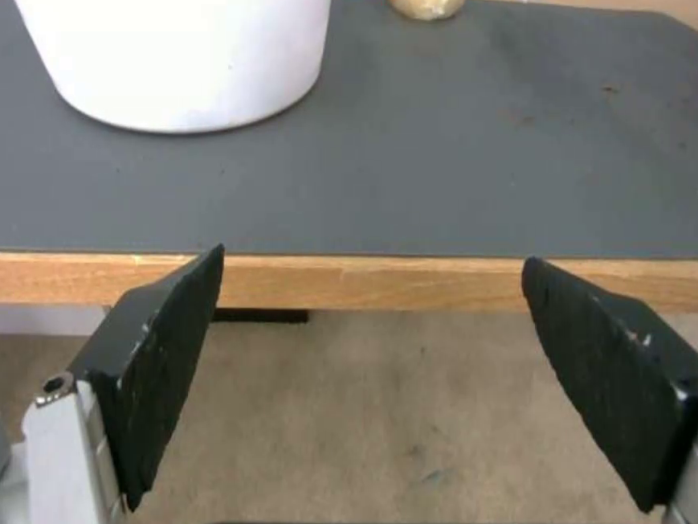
* **pixel [512, 337] depth from viewpoint:** 1238 millimeters
* **pixel [192, 6] / pixel [135, 317] distance:** 135 millimeters
* **pixel [451, 101] distance from lens:** 296 millimeters
